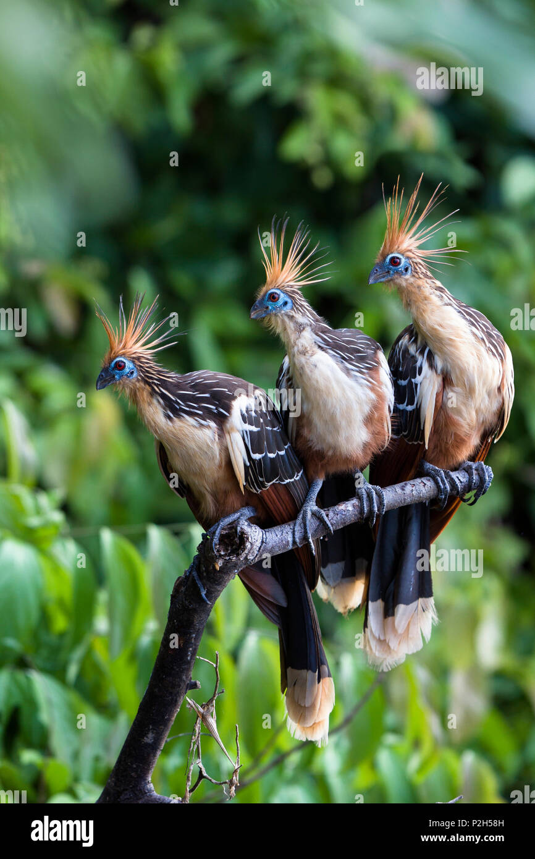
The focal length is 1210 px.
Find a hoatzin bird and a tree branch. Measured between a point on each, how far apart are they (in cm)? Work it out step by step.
Hoatzin bird: at (427, 423), depth ≈ 162.0 cm
Tree branch: at (195, 623), depth ≈ 150.4 cm
Difference across the image ≈ 39.2 cm
Depth difference = 162.0 - 150.4 = 11.6 cm
Straight-line distance = √(difference across the image² + depth difference²) = √(39.2² + 11.6²) = 40.9 cm
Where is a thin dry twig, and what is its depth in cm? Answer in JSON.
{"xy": [213, 732], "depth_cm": 147.0}
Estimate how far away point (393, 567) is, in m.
1.663
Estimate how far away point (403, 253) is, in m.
1.542
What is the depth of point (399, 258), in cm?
153.3
